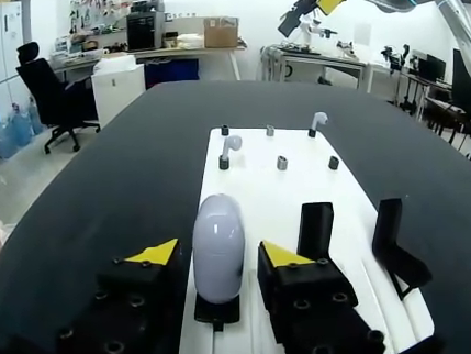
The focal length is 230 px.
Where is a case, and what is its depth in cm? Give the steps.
Position in the image: (217, 230)
Edges: (192, 249), (244, 249)
Apparent size = 244 − 192 = 52 px
Physical size ≈ 2.2 cm
Distance = focal length × physical size / apparent size = 230 × 2.2 / 52 = 9.7 cm
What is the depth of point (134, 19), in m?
2.170
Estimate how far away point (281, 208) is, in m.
0.185
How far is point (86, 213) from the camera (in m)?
0.185
